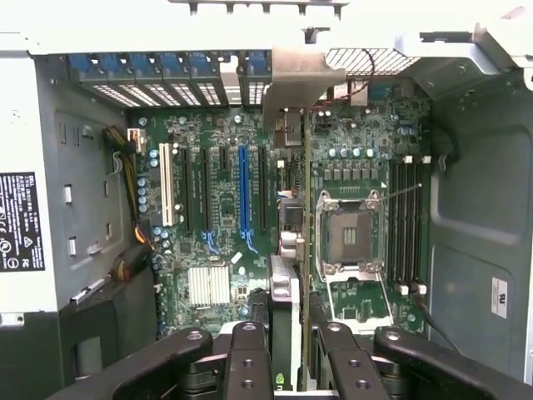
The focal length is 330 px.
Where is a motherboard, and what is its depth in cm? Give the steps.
Pixel: (221, 187)
Endpoints: (141, 217), (426, 212)
Size in the image = √((426 - 141)² + (217 - 212)²) = 285 px
Actual size ≈ 31.7 cm
Distance = focal length × actual size / size in the image = 330 × 31.7 / 285 = 36.7 cm
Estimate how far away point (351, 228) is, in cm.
36.6
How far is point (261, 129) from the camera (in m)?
0.353
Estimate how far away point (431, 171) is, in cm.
36.3
